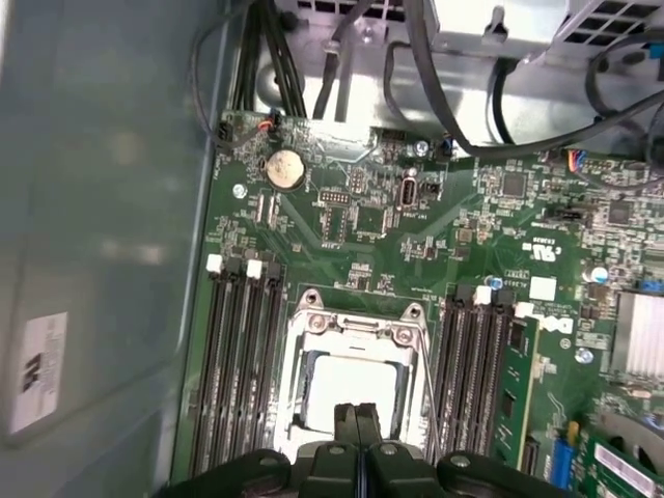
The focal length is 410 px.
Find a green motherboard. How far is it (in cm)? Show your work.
Pixel: (508, 259)
Opposite edges: (196, 298), (619, 312)
Apparent span = sqrt((619 - 196)^2 + (312 - 298)^2) = 423 px
True span ≈ 22.9 cm
Depth = focal length * true span / apparent span = 410 * 22.9 / 423 = 22.2 cm
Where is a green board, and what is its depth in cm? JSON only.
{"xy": [520, 222], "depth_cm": 22.1}
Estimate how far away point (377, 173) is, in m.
0.224
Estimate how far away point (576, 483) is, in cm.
20.2
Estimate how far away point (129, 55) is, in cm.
13.2
